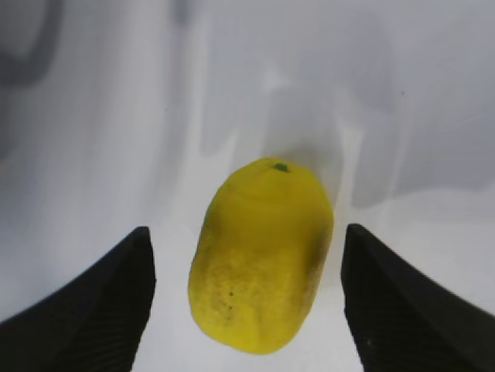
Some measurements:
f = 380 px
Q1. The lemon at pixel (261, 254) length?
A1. Around 0.063 m long.

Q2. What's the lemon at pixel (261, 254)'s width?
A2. 0.041 m

